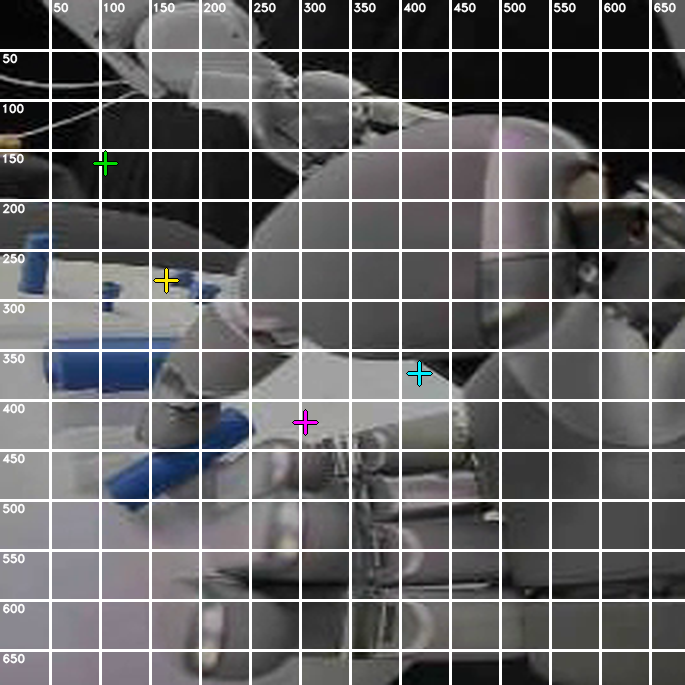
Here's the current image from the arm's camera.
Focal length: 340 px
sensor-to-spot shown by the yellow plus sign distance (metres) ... 0.323
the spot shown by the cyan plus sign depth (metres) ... 0.351
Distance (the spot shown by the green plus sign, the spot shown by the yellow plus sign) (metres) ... 2.413
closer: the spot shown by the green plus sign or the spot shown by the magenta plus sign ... spot shown by the magenta plus sign
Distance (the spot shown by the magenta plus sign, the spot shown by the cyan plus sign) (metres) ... 0.176
